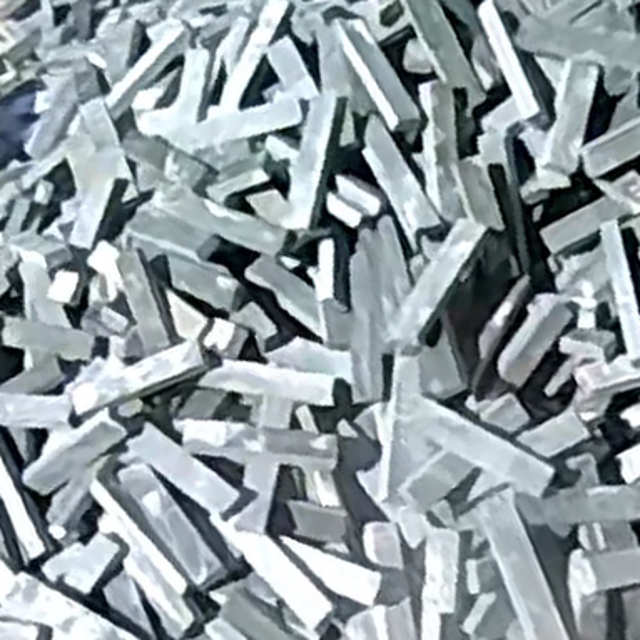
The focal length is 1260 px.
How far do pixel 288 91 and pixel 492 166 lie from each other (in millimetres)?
95

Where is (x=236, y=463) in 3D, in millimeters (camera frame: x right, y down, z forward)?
(-34, 58, 513)

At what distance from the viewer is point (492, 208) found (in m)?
0.529

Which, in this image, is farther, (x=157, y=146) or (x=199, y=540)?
(x=157, y=146)

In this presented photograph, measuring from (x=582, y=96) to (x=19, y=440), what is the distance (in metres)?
0.278

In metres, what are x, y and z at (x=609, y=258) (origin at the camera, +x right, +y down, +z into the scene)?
(0.119, -0.026, 0.537)

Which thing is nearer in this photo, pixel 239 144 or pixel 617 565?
pixel 617 565

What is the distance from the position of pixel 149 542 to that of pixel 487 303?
0.170 metres

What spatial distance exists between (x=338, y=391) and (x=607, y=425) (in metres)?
0.113

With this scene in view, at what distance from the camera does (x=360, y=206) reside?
0.530 meters

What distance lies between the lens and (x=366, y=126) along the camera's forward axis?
0.541 m

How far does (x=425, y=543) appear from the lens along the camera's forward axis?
0.512 meters

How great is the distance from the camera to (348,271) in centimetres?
53.8

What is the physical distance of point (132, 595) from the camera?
19.93 inches

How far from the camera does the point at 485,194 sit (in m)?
0.528

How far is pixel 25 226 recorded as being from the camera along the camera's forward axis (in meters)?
0.602

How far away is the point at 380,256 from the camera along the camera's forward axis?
530 millimetres

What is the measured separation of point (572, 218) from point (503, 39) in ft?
0.268

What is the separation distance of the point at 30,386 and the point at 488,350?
0.205 m

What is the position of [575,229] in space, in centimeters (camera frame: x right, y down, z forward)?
(10.8, -3.8, 54.8)

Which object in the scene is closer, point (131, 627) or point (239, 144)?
point (131, 627)
